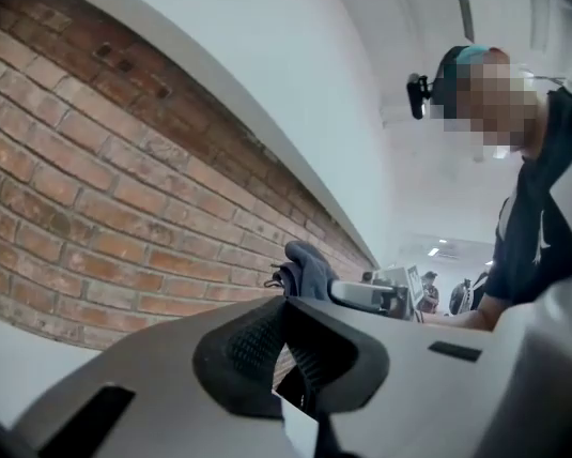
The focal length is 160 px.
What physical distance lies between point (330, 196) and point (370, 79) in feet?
4.682

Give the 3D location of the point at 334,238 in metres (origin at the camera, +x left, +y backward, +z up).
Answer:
(-0.321, -1.058, -0.062)

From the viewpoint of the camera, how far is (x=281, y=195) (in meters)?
0.612

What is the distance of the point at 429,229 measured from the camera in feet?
7.354

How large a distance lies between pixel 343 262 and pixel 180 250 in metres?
1.212

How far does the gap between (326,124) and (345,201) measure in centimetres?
37.1

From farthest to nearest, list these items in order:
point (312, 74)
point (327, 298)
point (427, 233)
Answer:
point (427, 233), point (312, 74), point (327, 298)

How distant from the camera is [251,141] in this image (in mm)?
464

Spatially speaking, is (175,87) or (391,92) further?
(391,92)

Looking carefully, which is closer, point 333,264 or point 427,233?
point 333,264

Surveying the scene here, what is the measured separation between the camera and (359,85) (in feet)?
2.647

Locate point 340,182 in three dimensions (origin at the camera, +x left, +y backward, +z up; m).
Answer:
(-0.243, -0.681, 0.206)

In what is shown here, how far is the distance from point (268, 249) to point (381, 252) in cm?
200.9

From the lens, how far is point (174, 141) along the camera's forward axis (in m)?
0.304

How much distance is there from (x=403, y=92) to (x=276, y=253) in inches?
87.91

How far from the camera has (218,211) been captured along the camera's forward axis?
429mm

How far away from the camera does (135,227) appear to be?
0.905 feet

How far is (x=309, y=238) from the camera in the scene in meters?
0.812

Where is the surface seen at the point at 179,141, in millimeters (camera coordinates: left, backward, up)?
(254, -312, 204)

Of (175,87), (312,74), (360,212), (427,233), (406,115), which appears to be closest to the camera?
(175,87)

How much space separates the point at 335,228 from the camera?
1044 mm

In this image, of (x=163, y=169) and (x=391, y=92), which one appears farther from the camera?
(x=391, y=92)

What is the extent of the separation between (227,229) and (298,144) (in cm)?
32.3
